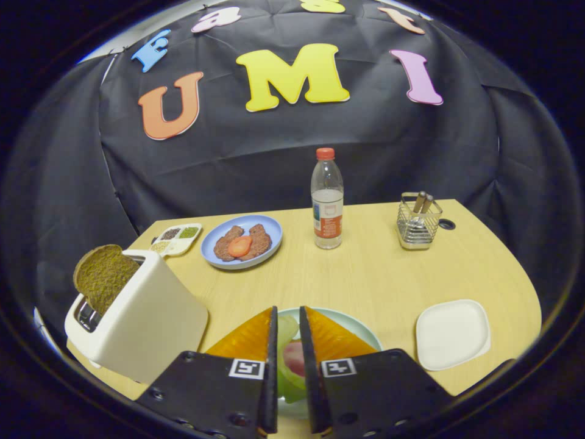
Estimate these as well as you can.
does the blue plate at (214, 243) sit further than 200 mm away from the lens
Yes

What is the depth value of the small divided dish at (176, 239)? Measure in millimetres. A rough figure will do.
519

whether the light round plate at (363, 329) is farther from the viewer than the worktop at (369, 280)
No

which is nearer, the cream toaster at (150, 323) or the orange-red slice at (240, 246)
cream toaster

